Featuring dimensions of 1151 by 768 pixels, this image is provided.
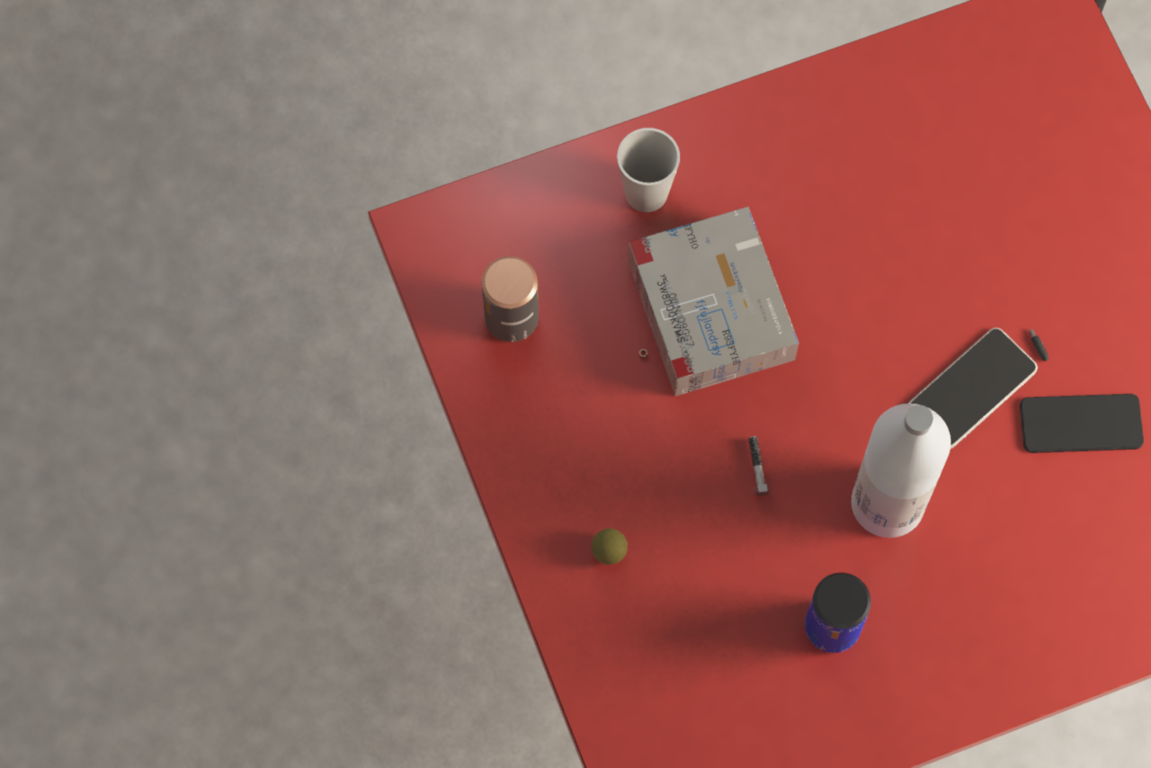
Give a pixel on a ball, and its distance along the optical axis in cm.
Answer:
(609, 546), 316.0 cm

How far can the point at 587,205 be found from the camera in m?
3.352

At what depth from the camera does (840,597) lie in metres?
3.057

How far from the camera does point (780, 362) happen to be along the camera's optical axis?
3.274m

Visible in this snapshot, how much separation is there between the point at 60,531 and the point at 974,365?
1562mm

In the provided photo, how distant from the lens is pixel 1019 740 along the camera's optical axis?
4.034 metres

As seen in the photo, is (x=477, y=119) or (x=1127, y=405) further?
(x=477, y=119)

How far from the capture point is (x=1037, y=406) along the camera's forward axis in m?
3.254

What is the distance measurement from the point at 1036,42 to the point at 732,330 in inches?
22.71

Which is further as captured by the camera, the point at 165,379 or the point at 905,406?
the point at 165,379

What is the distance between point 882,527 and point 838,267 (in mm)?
348

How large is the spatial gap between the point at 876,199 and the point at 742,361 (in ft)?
0.978

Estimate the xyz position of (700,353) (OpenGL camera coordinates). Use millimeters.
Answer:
(150, 36, -3220)

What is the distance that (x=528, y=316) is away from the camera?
322.5cm

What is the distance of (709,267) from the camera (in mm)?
3257

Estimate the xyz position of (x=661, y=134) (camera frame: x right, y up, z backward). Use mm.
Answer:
(104, 302, -3268)

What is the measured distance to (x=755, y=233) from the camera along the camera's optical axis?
327.2cm

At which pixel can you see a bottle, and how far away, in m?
(900,469), 2.983 m

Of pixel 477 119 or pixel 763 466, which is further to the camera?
pixel 477 119
